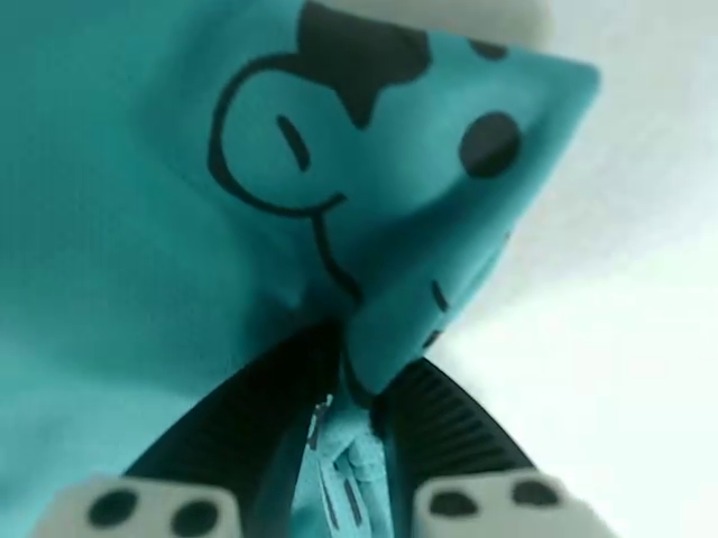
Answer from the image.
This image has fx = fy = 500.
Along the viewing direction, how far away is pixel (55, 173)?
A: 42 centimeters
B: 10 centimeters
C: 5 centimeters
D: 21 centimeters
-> B
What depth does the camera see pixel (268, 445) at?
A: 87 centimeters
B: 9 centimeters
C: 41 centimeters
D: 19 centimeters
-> B
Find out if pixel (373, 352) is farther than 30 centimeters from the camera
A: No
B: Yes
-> A
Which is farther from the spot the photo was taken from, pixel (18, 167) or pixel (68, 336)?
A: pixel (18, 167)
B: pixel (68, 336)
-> B
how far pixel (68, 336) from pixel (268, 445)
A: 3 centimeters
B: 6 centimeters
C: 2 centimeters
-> B
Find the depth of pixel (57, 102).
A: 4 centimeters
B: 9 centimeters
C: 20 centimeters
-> B
